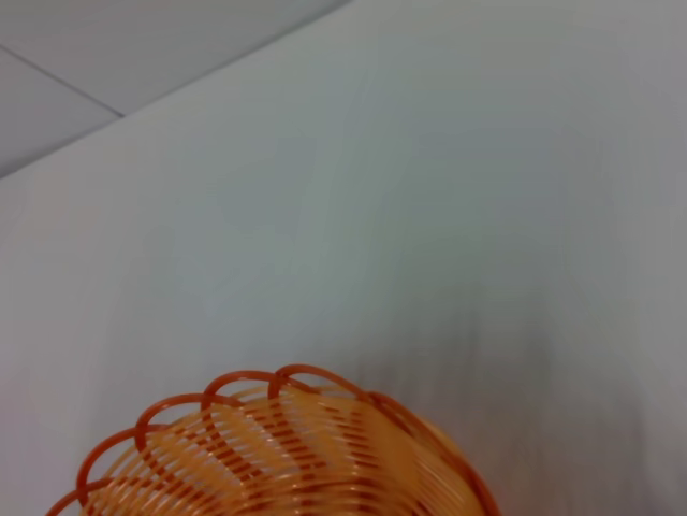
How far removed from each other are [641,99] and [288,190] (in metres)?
0.183

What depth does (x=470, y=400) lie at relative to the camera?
247 mm

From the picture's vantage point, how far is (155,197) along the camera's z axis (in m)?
0.443

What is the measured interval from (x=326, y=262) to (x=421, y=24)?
13.1 centimetres

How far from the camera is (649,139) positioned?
237 mm

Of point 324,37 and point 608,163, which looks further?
point 324,37

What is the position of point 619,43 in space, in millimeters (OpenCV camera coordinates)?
(106, -85, 258)

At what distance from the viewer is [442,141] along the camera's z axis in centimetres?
29.8

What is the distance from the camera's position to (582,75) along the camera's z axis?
26.4cm

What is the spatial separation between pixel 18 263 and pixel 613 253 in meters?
0.483

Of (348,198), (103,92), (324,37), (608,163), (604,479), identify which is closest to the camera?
(604,479)

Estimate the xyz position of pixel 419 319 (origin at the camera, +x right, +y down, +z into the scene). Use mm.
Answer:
(29, 26, 274)

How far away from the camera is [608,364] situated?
0.220 meters

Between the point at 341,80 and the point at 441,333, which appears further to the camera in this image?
the point at 341,80

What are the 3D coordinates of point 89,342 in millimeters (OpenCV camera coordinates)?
(-173, 55, 433)

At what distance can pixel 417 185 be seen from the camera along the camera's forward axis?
0.299 meters

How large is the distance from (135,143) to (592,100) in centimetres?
34.2

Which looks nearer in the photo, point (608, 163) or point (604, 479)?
point (604, 479)

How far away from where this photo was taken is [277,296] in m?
0.334

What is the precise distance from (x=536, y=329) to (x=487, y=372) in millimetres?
24

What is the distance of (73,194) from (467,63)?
35.3 cm

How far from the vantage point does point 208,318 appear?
36.3 cm

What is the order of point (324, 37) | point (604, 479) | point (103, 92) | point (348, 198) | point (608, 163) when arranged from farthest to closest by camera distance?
point (103, 92) → point (324, 37) → point (348, 198) → point (608, 163) → point (604, 479)
